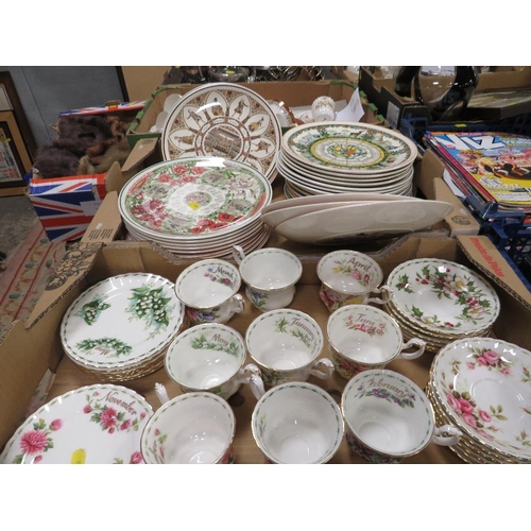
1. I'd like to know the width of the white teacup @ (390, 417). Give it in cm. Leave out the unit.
9.1
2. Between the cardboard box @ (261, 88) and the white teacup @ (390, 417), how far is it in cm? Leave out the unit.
73.8
